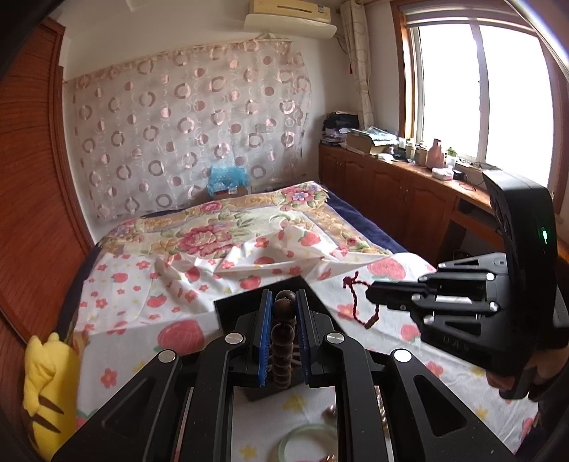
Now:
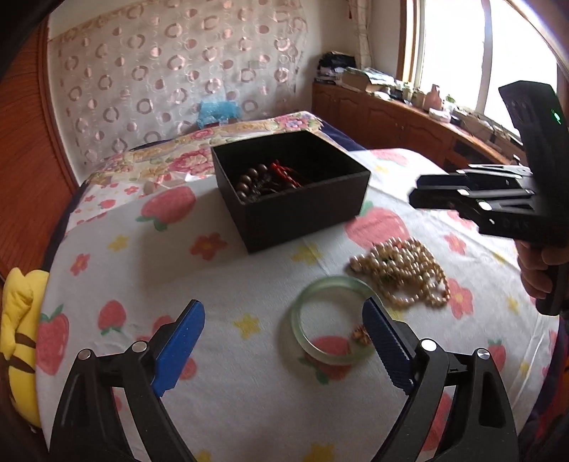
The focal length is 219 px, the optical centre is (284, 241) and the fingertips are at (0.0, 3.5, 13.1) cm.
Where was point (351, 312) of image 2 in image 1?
[325, 447]
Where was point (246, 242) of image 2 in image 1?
[247, 396]
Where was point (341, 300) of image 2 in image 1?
[317, 438]
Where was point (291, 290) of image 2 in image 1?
[280, 431]
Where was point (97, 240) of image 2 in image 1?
[122, 357]
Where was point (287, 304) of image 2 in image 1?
[276, 441]
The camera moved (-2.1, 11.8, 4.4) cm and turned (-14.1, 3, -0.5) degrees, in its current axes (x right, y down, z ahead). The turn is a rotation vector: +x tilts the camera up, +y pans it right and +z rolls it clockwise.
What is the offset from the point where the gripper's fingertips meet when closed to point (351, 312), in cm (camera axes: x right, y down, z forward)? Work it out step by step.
Same point in image 1: (325, 447)
Lens distortion: too large to triangulate
Estimated depth ≈ 15.4 cm
Right of the camera ≈ 5.1 cm
Down from the camera ≈ 5.4 cm
From the fingertips = (right, down, depth) - fingertips = (5.1, 5.4, 15.4) - (0.0, 3.5, 13.1) = (5.1, 1.9, 2.3) cm
Would the fingertips close on that exact spot? no
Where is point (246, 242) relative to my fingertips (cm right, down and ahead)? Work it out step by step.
Same point in image 1: (247, 396)
Lens distortion: too large to triangulate
Estimated depth ≈ 18.3 cm
Right of the camera = (x - centre x) · depth / focal length = (246 - 284) · 18.3 / 219 = -3.2 cm
Down from the camera = (y - centre y) · depth / focal length = (242 - 241) · 18.3 / 219 = 0.1 cm
From the fingertips = (right, down, depth) - fingertips = (-3.2, 0.1, 18.3) - (0.0, 3.5, 13.1) = (-3.2, -3.4, 5.2) cm
Would the fingertips close on that exact spot? no
